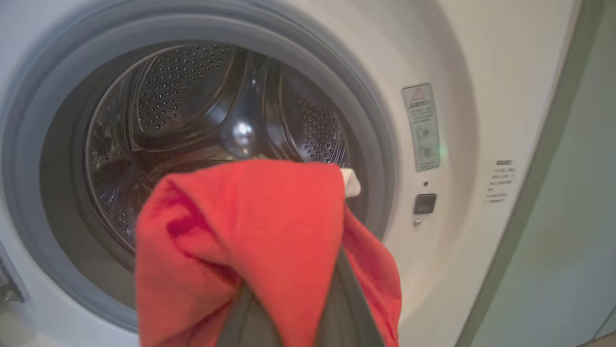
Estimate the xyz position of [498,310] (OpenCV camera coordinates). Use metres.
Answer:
(0.269, 0.204, 0.321)

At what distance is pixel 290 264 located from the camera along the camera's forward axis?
0.064m

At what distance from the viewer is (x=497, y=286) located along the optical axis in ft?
0.987

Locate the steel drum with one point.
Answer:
[192, 111]

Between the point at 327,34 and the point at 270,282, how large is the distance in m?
0.169

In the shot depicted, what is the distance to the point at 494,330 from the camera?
1.118 ft

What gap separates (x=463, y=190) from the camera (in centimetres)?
22.9

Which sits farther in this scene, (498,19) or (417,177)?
(417,177)

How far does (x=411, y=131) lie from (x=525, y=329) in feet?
1.404

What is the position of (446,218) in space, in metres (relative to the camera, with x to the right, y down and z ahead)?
(0.145, 0.055, 0.246)

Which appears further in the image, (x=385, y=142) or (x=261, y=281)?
(x=385, y=142)

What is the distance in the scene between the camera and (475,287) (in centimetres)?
28.1

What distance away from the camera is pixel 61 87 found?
0.512 ft

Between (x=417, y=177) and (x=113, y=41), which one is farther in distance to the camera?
(x=417, y=177)

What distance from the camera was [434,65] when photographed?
18.8 centimetres

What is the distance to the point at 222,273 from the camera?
76mm

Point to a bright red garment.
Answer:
(250,231)

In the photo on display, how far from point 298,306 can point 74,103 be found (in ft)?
0.738

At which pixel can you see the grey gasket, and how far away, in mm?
(380, 145), 209 mm

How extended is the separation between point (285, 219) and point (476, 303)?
389 mm
